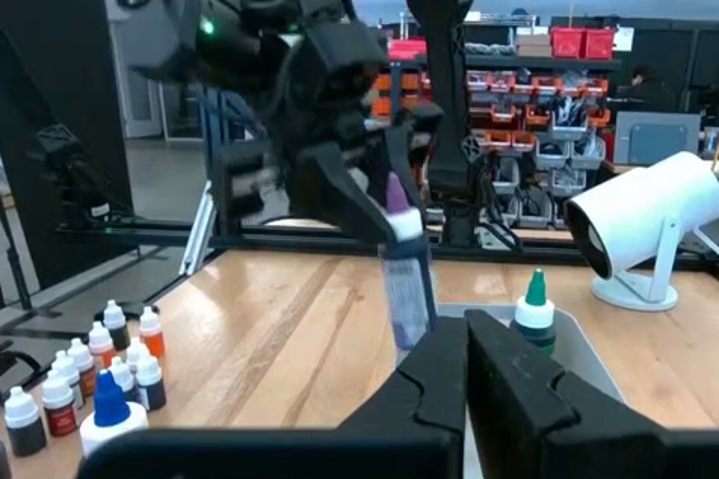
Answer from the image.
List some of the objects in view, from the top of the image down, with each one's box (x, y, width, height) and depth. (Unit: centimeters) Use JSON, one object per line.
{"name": "red plastic bin", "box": [550, 27, 36, 32], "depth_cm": 212.7}
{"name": "red plastic bin", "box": [582, 29, 33, 31], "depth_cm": 211.1}
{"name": "white plastic bin", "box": [566, 134, 40, 37], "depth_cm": 216.2}
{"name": "white plastic bin", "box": [535, 144, 33, 27], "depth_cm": 222.5}
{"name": "white plastic bin", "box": [548, 168, 38, 30], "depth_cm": 224.4}
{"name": "white plastic bin", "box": [518, 190, 35, 40], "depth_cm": 230.4}
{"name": "bottle with green cap", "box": [509, 269, 47, 86], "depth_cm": 35.1}
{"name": "bottle with blue cap", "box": [80, 370, 68, 86], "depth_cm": 22.9}

